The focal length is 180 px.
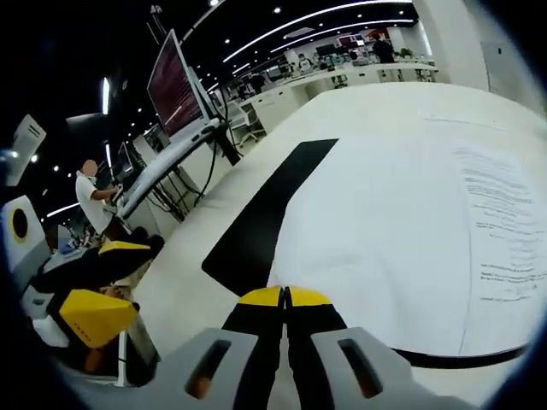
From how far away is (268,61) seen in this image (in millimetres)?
4128

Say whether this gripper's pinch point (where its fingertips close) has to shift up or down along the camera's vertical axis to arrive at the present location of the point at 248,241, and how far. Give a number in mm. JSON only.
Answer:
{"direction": "up", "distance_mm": 22}

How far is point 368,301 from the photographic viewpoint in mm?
111

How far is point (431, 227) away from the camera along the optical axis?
4.77 inches

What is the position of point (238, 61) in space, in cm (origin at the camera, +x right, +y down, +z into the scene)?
(-125.2, -447.5, 395.8)

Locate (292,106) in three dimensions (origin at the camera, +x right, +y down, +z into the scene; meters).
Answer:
(0.164, -1.389, 2.143)

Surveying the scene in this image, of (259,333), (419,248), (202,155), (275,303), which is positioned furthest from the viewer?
(202,155)

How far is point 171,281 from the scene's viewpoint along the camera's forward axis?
0.225 metres

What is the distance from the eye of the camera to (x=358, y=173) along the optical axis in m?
0.222

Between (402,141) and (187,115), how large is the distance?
0.426m

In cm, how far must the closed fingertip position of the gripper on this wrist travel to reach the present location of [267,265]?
6.1

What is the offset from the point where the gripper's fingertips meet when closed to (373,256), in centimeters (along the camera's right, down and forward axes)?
(7.4, -2.2, 1.0)

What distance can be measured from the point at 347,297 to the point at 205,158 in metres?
1.930

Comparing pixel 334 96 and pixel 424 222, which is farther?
pixel 334 96

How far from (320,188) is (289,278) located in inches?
5.05

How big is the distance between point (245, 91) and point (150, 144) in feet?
10.402

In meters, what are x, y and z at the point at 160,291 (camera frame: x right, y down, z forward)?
(-0.190, 0.130, 0.217)

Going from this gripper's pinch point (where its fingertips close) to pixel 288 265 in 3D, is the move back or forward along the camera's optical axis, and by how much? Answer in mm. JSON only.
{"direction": "forward", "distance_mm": 44}

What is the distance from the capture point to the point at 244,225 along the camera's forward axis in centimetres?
24.7

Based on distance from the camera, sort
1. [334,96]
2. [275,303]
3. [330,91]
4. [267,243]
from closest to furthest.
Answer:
[275,303]
[267,243]
[334,96]
[330,91]

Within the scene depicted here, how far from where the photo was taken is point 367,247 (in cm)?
14.4

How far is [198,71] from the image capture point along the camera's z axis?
145.00 inches

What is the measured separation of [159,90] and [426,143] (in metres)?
0.625

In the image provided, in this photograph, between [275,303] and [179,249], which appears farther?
[179,249]

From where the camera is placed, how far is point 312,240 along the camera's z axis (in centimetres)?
17.9

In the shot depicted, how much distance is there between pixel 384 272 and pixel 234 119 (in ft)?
10.782

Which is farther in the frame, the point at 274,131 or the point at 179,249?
the point at 274,131
